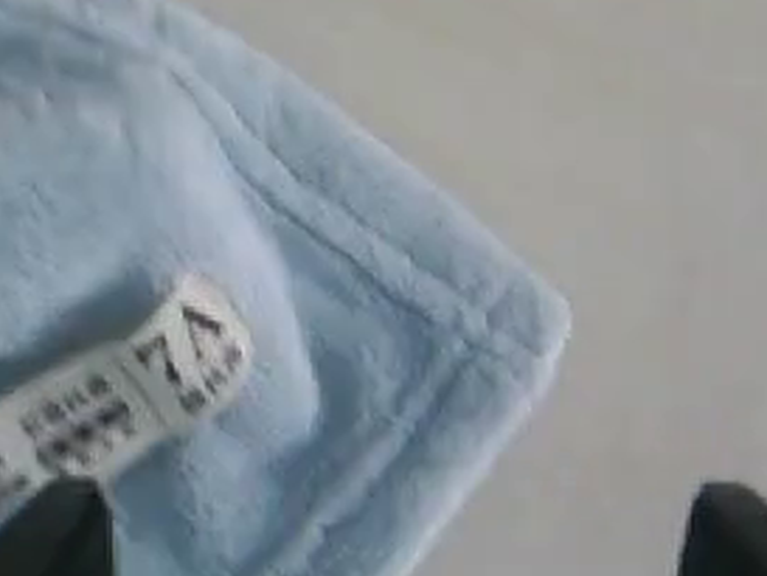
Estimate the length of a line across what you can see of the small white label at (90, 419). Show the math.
Real size ≈ 2.0 cm
Endpoints: (57, 367), (122, 469)
Apparent size = √((122 − 57)² + (469 − 367)²) = 121 px
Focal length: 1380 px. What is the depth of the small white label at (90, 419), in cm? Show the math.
Distance from the camera = focal length × real size ÷ apparent size = 1380 × 2.0 ÷ 121 = 22.8 cm
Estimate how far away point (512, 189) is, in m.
0.276
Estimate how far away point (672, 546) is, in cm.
27.9
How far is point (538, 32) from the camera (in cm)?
28.6
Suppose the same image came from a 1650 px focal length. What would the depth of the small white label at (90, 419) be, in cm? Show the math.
Distance from the camera = focal length × real size ÷ apparent size = 1650 × 2.0 ÷ 121 = 27.3 cm
